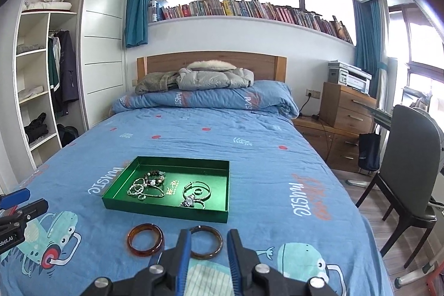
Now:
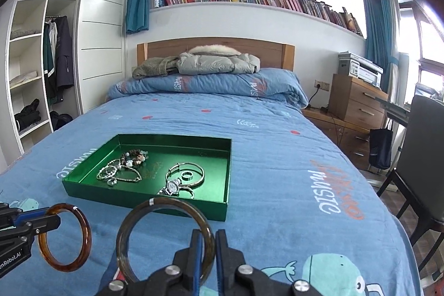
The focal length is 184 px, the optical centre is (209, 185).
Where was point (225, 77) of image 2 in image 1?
[222, 92]
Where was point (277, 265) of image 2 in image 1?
[260, 250]
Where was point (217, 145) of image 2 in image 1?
[218, 165]
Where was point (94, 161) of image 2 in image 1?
[122, 179]
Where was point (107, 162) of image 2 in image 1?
[133, 181]
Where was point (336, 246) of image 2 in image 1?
[304, 238]
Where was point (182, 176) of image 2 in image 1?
[195, 192]
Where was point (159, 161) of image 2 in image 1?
[175, 179]
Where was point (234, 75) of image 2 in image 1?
[229, 89]
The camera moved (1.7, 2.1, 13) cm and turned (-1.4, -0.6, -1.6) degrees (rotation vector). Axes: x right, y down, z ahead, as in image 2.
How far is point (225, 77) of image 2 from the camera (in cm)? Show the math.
Same point in image 1: (222, 92)
Lens distortion: too large to triangulate
Depth by eye ≈ 113.4 cm
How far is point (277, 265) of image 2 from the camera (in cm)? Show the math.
Same point in image 1: (260, 250)
Lens distortion: too large to triangulate
Depth by eye ≈ 19.2 cm
